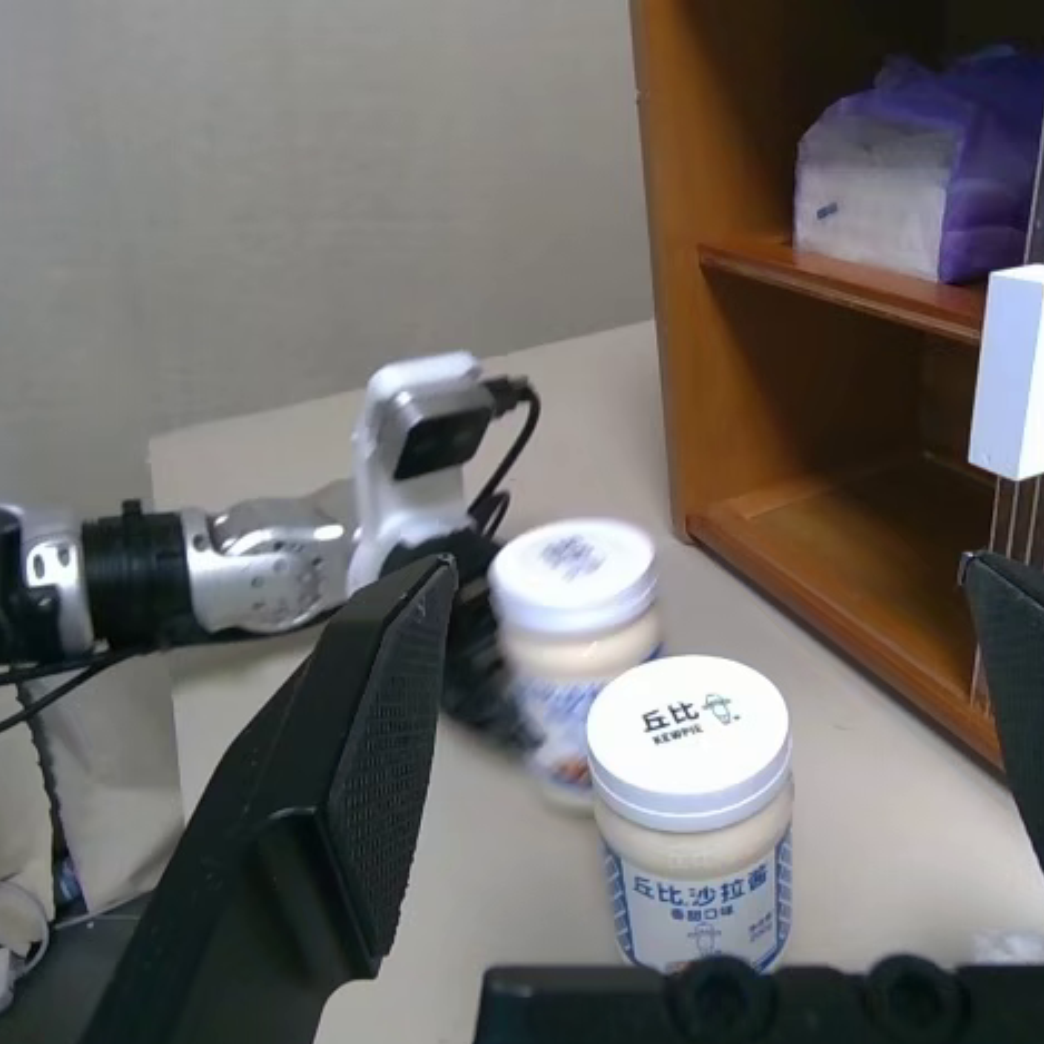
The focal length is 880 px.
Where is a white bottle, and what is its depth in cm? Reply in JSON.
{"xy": [686, 733], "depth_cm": 23.4}
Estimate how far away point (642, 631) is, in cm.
29.8
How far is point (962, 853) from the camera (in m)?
0.298
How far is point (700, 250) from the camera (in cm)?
40.9
